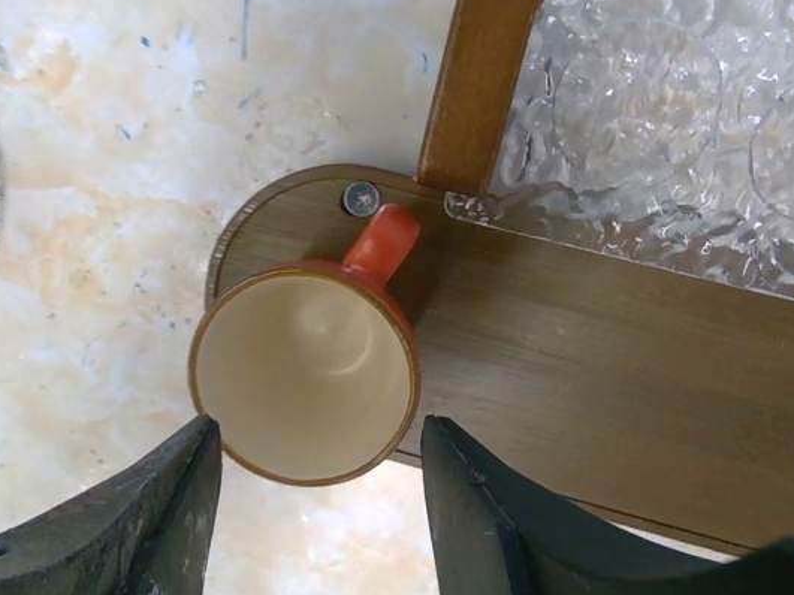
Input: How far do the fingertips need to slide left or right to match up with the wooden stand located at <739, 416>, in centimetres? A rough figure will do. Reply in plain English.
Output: Taken left-right from the claw, the wooden stand located at <739, 416> is located 14 centimetres right.
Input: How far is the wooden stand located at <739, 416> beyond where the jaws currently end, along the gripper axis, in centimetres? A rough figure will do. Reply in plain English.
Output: Looking down the gripper's axis, the fingertips are behind the wooden stand located at <739, 416> by 4 centimetres.
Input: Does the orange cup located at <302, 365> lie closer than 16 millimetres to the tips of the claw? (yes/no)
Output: no
